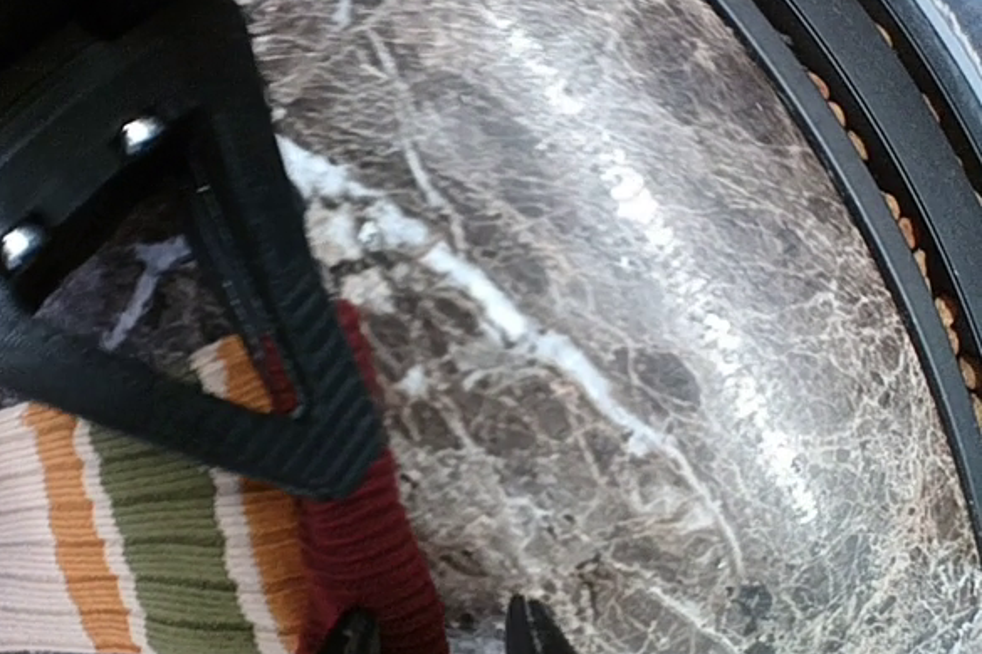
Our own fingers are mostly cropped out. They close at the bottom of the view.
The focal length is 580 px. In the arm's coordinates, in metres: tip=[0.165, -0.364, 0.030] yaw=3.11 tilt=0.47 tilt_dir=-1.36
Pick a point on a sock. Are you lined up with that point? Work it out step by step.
Sock: at (84, 542)
Spot straight below the gripper: (449, 609)
Gap right in the image ≈ -0.087 m
Gap up in the image ≈ 0.004 m
Image right, in the arm's axes = (cos(yaw), sin(yaw)) = (cos(3.11), sin(3.11)) = (-1.000, 0.032)
Image up, in the arm's axes = (-sin(yaw), cos(yaw)) = (-0.032, -1.000)
Move = gap right × image right + gap up × image up = -0.087 × (-1.000, 0.032) + 0.004 × (-0.032, -1.000) = (0.087, -0.007) m
New position = tip + move = (0.165, -0.364) + (0.087, -0.007) = (0.252, -0.371) m
Distance to move = √(0.087² + (-0.007)²) = 0.087 m
Lined up (within 0.02 m)? 0.087 ≥ 0.02, so no
